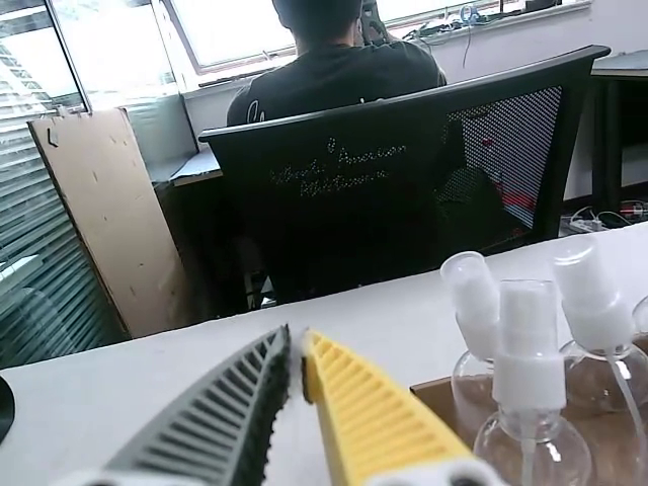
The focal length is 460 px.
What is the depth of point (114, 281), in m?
1.062
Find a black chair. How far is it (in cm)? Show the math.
Pixel: (405, 193)
Edge pixels: (245, 218), (571, 145)
Apparent span = sqrt((571 - 245)**2 + (218 - 145)**2) = 334 px
Physical span ~ 44.4 cm
Distance from the camera = focal length * physical span / apparent span = 460 * 44.4 / 334 = 61.1 cm
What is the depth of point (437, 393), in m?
0.260
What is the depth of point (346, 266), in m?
0.683
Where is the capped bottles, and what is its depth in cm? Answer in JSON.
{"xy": [532, 406], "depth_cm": 16.0}
